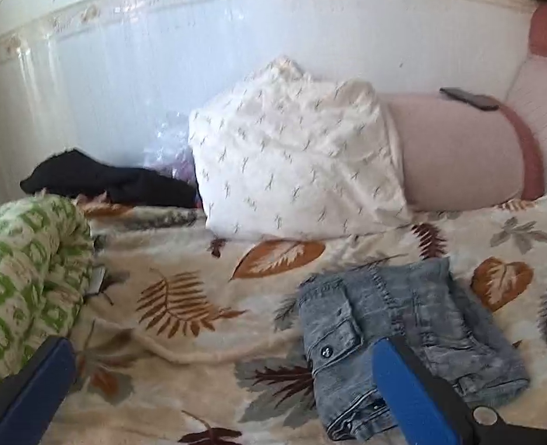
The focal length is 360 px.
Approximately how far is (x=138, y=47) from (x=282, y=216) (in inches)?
25.04

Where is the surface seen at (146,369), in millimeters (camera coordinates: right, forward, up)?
(-139, 363, -167)

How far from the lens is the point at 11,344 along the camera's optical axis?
0.841 ft

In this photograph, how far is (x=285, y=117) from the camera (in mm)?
654

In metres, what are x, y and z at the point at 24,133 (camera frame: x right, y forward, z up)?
(-0.773, 0.911, 0.293)

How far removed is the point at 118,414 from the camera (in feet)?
0.967

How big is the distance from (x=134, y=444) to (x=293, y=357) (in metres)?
0.198

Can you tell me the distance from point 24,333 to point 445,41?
1.111 metres

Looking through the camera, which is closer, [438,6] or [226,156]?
[226,156]

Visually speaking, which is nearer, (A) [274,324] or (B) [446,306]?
(B) [446,306]

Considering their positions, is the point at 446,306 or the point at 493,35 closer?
the point at 446,306

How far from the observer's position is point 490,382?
0.288 m

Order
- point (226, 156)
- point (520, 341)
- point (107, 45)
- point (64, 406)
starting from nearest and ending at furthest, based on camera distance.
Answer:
1. point (64, 406)
2. point (520, 341)
3. point (226, 156)
4. point (107, 45)

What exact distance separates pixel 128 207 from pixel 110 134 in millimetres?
411

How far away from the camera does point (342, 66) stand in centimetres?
87.3

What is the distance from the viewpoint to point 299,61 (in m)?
0.866

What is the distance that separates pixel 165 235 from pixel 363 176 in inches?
14.39

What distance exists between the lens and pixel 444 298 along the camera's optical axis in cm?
38.1

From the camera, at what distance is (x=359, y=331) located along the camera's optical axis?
1.081ft

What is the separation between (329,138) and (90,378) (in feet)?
1.745

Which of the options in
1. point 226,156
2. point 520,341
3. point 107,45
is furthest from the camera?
point 107,45

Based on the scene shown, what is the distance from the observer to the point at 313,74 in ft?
2.892

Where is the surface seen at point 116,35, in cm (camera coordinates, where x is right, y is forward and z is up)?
(-40.8, 81.3, 51.7)
